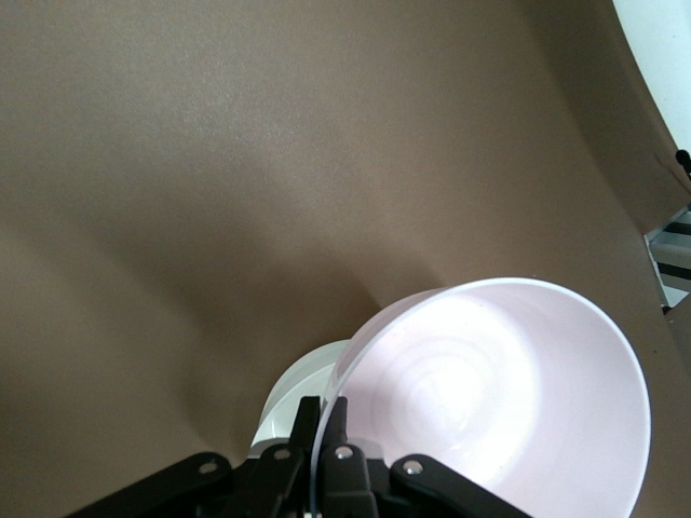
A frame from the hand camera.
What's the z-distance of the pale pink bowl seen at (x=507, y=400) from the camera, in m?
About 0.184 m.
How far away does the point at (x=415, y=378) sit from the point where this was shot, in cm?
About 18.3 cm.
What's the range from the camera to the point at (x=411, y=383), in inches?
About 7.2 in.
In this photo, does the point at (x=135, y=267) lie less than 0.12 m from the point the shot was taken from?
No.
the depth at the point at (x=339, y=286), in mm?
About 229 mm.
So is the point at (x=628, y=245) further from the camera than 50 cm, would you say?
No.
